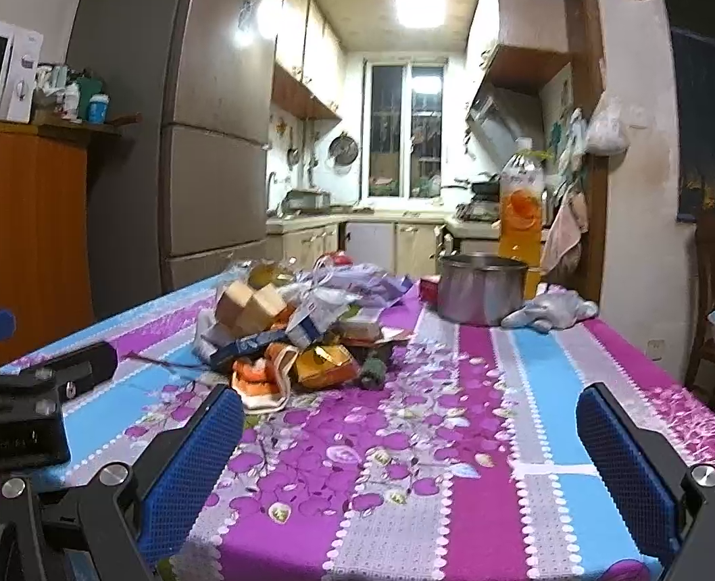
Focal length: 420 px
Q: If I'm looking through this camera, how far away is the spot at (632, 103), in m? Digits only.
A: 1.277
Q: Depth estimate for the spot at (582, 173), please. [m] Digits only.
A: 1.474
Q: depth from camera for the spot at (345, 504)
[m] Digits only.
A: 0.233
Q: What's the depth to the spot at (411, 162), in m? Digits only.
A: 3.725
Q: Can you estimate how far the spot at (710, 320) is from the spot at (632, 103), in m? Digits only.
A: 0.943
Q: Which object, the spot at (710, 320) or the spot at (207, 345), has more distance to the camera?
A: spot at (710, 320)
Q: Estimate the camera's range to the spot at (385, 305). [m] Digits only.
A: 0.684
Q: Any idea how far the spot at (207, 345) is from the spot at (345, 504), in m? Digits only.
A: 0.279
